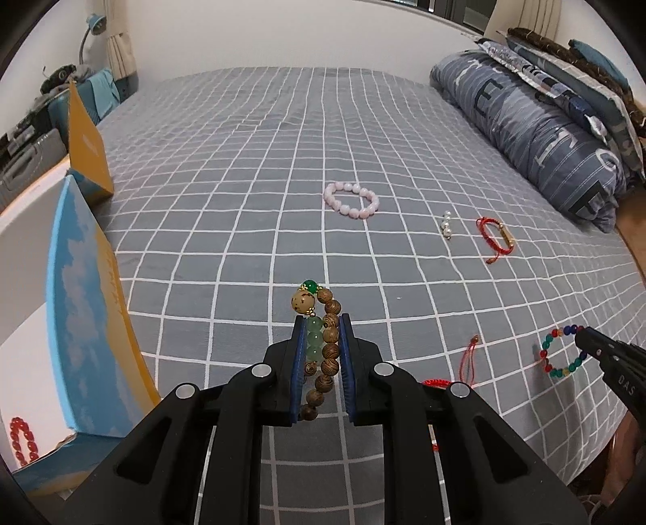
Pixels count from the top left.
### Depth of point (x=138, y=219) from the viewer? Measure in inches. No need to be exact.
10 in

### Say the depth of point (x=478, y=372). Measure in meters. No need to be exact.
0.18 m

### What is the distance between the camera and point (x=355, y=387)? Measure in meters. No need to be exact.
0.07 m

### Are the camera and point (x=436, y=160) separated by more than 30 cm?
Yes

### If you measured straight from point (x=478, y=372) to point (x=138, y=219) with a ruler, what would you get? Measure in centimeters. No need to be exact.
42 cm

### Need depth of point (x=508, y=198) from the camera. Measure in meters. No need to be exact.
0.39 m

